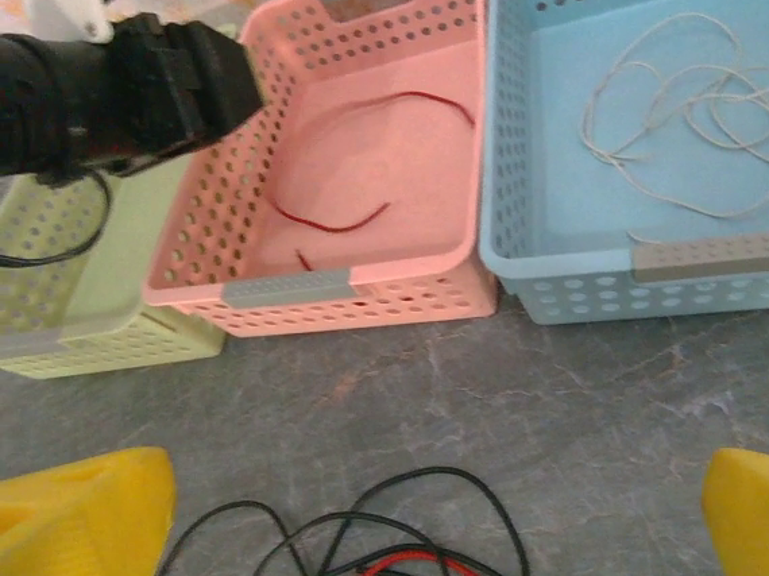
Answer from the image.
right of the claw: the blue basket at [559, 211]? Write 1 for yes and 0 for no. 1
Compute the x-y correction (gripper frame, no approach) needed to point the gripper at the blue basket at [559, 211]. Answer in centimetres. right 7.8 / down 3.9
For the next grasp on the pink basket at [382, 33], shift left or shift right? left
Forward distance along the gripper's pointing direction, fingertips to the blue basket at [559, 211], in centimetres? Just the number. 25.3
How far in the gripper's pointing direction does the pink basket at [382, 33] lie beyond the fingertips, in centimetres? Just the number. 43.6
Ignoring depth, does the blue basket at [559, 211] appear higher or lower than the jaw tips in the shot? higher
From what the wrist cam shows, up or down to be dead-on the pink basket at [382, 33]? up
